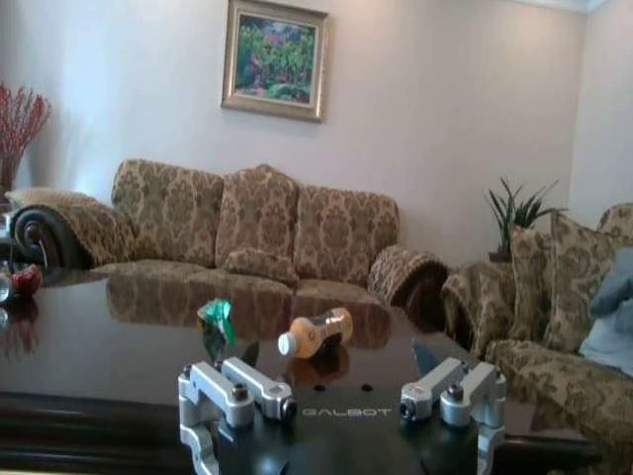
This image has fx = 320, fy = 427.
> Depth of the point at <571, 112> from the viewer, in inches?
110.7
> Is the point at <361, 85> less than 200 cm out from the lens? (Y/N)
N.
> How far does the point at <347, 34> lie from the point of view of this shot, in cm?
262.1
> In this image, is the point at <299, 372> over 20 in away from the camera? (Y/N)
Y.
